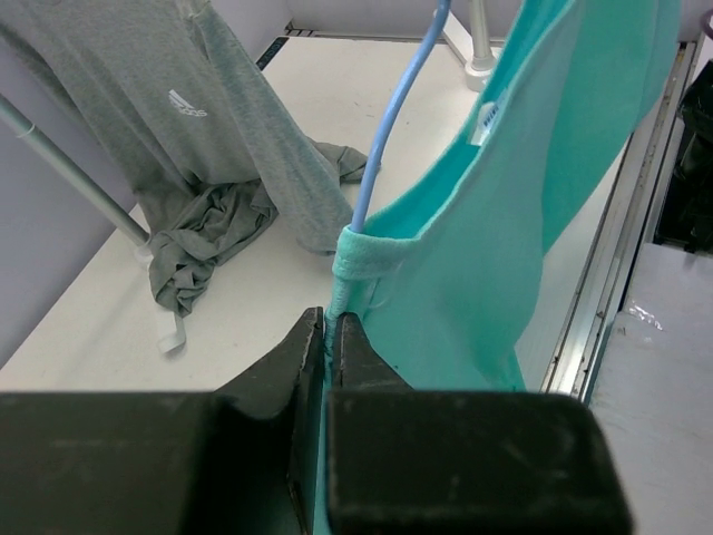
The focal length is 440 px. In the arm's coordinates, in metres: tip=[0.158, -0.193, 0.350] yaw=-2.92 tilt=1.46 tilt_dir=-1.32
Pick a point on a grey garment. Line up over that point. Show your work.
Grey garment: at (157, 75)
Spot straight below the gripper: (436, 470)
Offset right in the image ≈ -0.214 m
Offset up in the image ≈ 0.331 m
Image right, in the arm's axes = (cos(yaw), sin(yaw)) = (cos(-2.92), sin(-2.92)) = (-0.976, -0.220)
Image up, in the arm's axes = (-sin(yaw), cos(yaw)) = (0.220, -0.976)
Move = offset right × image right + offset up × image up = -0.214 × (-0.976, -0.220) + 0.331 × (0.220, -0.976) = (0.282, -0.276) m
New position = tip + move = (0.158, -0.193) + (0.282, -0.276) = (0.440, -0.469) m
Distance to move = √(0.282² + (-0.276)²) = 0.395 m
Lined up to begin with (within 0.02 m)? 0.395 ≥ 0.02, so no
